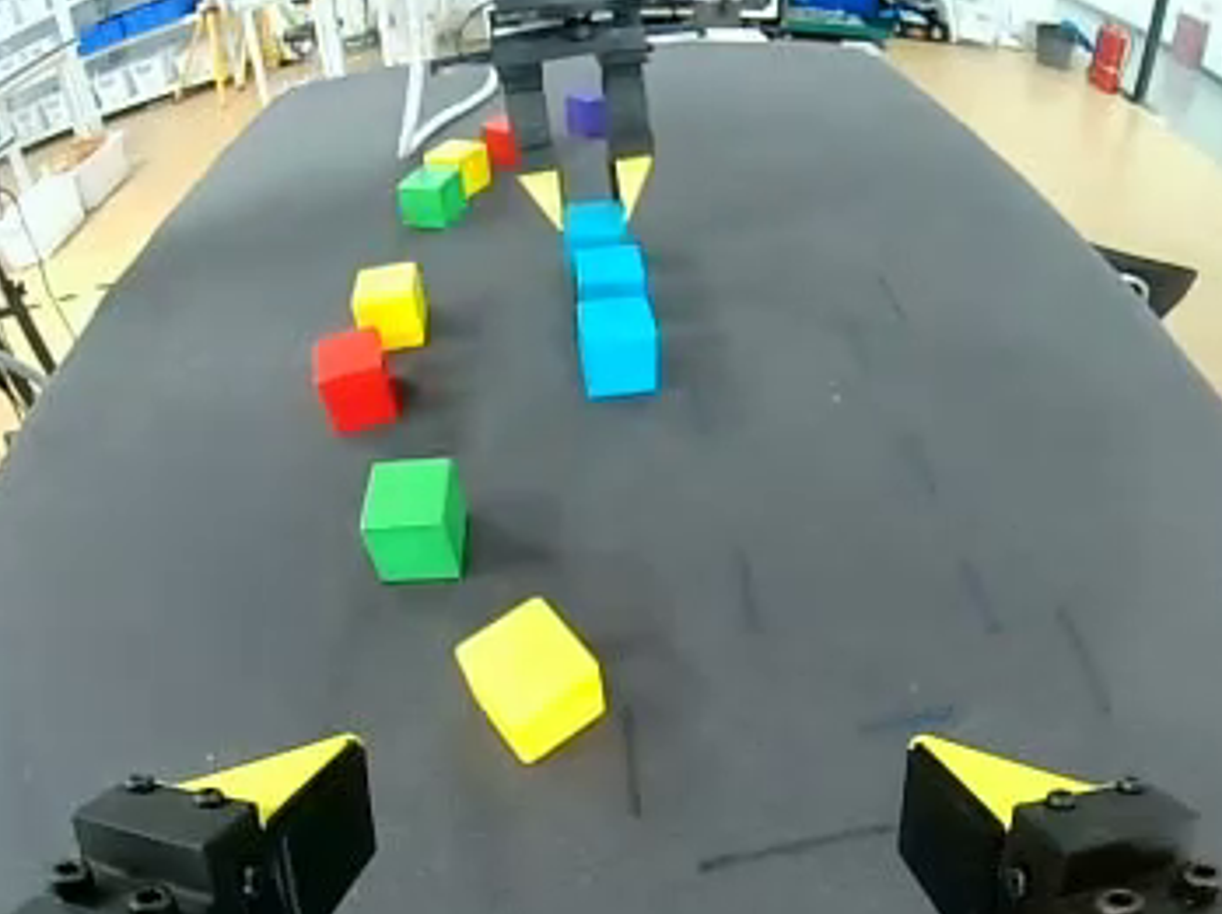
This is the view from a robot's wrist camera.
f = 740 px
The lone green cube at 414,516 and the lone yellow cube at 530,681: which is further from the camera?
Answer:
the lone green cube
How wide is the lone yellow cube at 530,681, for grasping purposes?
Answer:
3.3 cm
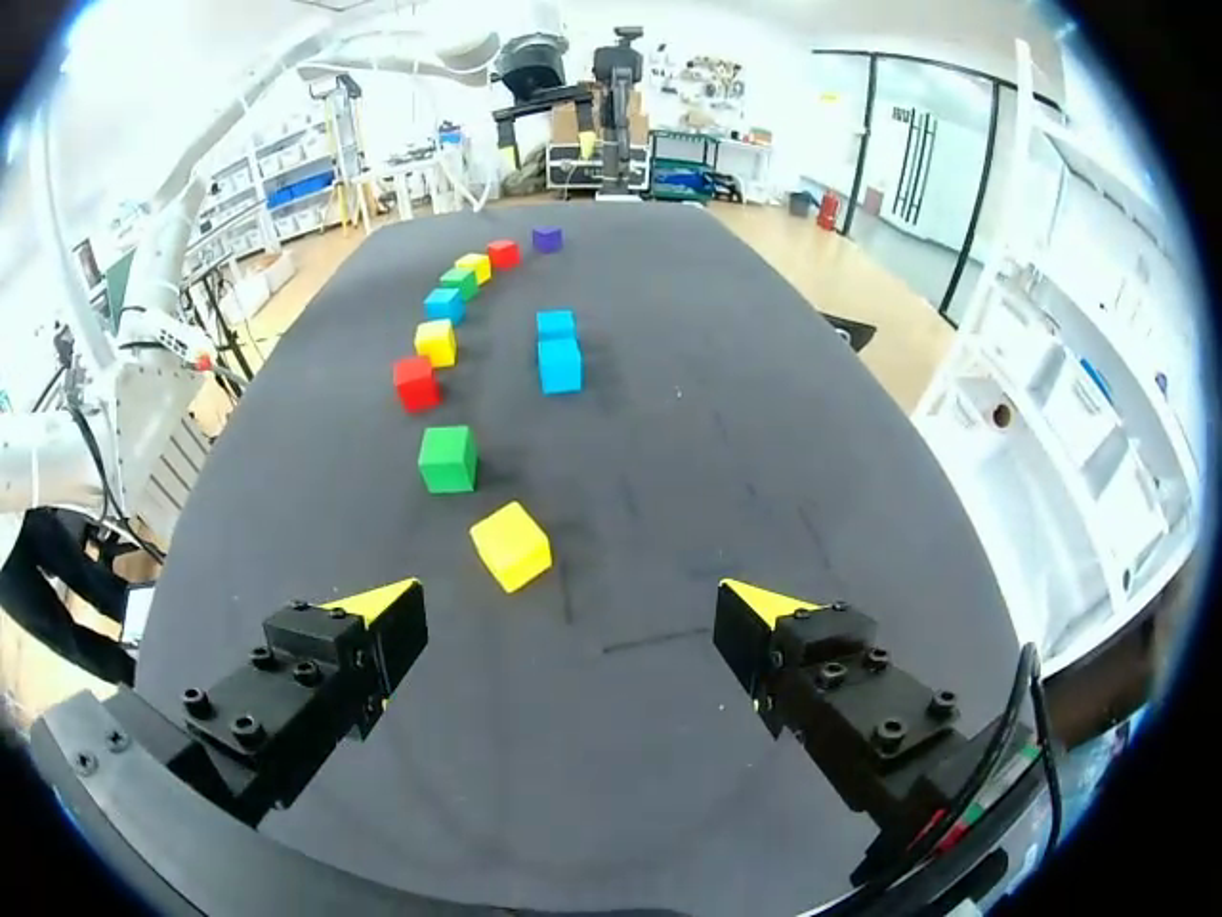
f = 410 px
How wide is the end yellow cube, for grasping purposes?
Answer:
3.3 cm
